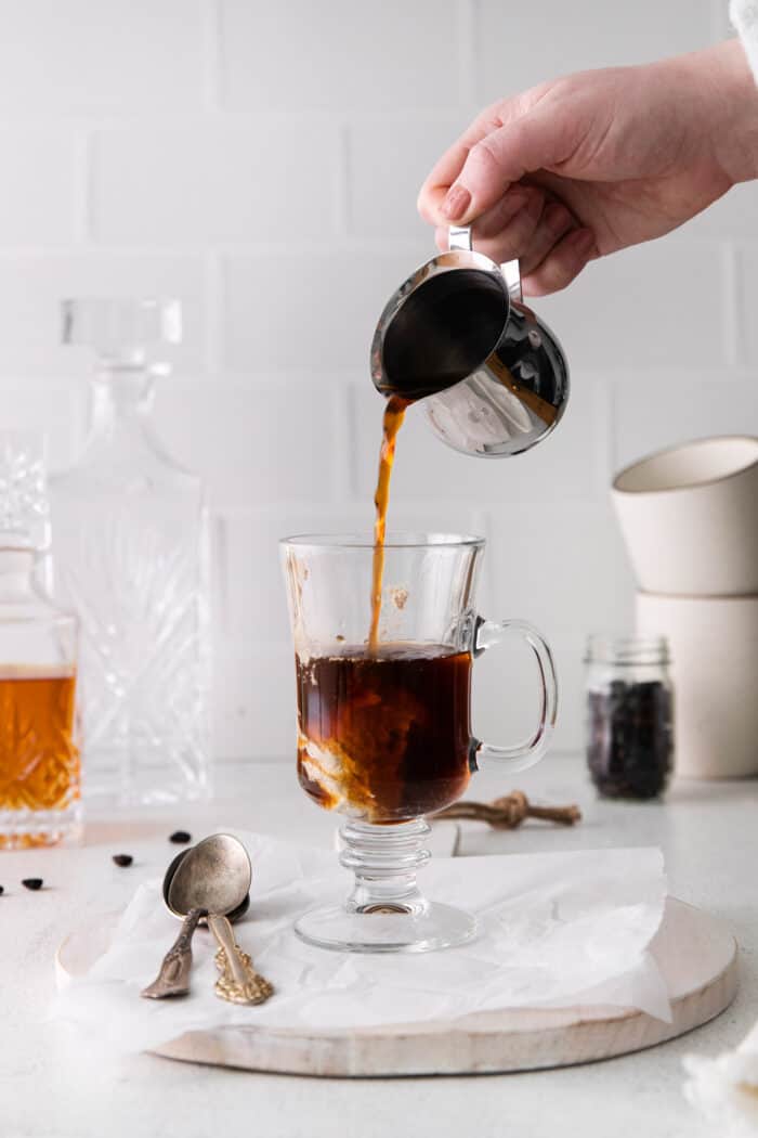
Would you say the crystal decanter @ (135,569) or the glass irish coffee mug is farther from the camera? The crystal decanter.
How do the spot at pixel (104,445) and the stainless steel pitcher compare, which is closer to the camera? The stainless steel pitcher.
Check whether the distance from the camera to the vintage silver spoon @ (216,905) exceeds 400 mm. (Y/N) Y.
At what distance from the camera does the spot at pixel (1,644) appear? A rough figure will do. ~994 mm.
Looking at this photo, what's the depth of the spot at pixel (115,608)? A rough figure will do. ~1101 mm.
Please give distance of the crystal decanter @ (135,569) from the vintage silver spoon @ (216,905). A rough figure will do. ~325 mm.
